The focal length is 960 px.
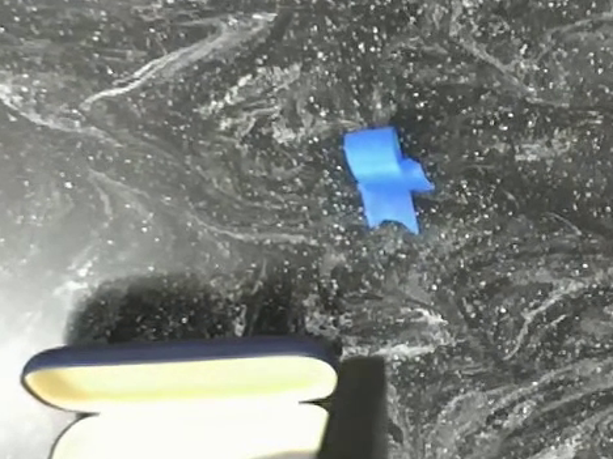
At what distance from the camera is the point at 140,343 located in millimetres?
477

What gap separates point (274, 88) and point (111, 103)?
0.259 ft

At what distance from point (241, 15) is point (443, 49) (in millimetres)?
97

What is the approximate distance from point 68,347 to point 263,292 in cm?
9.8

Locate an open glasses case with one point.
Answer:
[180, 370]

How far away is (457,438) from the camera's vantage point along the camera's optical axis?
523 millimetres

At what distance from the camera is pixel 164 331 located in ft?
1.711

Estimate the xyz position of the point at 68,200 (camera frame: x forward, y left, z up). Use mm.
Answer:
(507, 116, 14)

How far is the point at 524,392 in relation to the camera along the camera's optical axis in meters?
0.512

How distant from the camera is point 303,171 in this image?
1.609 feet

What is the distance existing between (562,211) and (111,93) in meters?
0.230

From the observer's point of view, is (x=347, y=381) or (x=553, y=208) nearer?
(x=347, y=381)

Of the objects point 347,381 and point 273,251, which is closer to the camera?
point 347,381

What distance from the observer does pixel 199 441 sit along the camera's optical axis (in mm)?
522

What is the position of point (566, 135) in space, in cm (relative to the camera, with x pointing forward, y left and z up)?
(47.3, -13.0, 4.8)

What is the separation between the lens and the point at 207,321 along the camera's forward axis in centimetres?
51.7

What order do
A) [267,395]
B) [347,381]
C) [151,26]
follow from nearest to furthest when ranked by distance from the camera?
[347,381] → [151,26] → [267,395]

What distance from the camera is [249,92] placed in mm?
483
